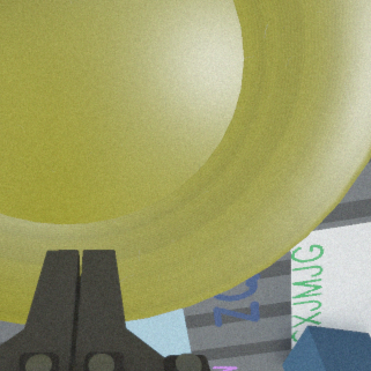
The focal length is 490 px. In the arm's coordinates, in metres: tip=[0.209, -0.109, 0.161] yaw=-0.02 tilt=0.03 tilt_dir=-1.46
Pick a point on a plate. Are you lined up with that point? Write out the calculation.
Plate: at (69, 73)
Going straight down, the gripper lands at: (92, 98)
Gap right in the picture ≈ -0.007 m
Gap up in the picture ≈ 0.011 m
Picture right, in the arm's axes = (cos(yaw), sin(yaw)) = (cos(-0.02), sin(-0.02)) = (1.000, -0.020)
Picture up, in the arm's axes = (-sin(yaw), cos(yaw)) = (0.020, 1.000)
Move = gap right * picture right + gap up * picture up = -0.007 * (1.000, -0.020) + 0.011 * (0.020, 1.000) = (-0.007, 0.011) m
Goal = tip + move = (0.209, -0.109) + (-0.007, 0.011) = (0.202, -0.098) m
Distance to move = sqrt((-0.007)^2 + 0.011^2) = 0.013 m
Lined up (within 0.02 m)? 0.013 < 0.02, so yes
